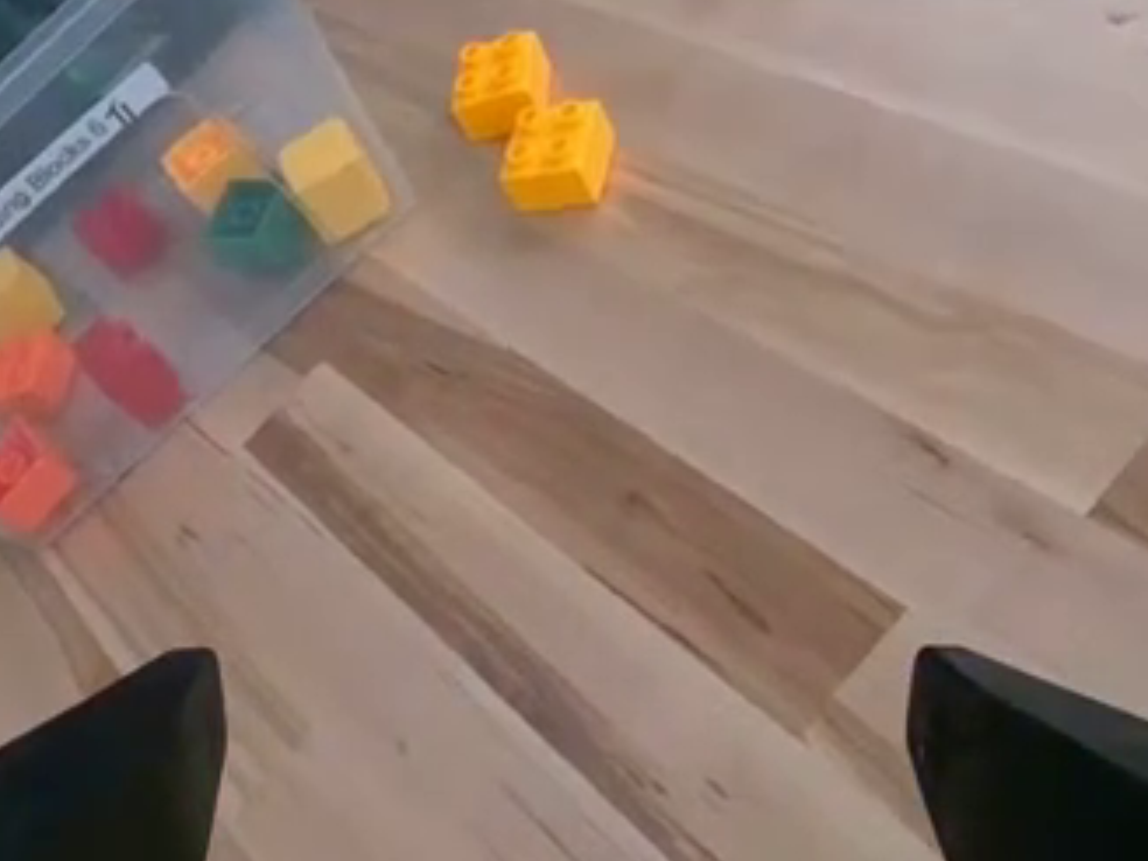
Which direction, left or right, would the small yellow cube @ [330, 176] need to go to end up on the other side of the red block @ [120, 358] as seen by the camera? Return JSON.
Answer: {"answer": "left"}
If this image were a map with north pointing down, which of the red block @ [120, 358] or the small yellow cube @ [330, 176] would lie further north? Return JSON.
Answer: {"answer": "the red block"}
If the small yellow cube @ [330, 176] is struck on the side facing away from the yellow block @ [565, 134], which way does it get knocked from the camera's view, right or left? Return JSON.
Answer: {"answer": "right"}
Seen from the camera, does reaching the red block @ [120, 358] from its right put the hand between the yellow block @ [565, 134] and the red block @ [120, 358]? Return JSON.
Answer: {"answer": "yes"}
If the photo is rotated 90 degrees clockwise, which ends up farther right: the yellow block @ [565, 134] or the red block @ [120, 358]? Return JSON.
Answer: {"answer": "the yellow block"}
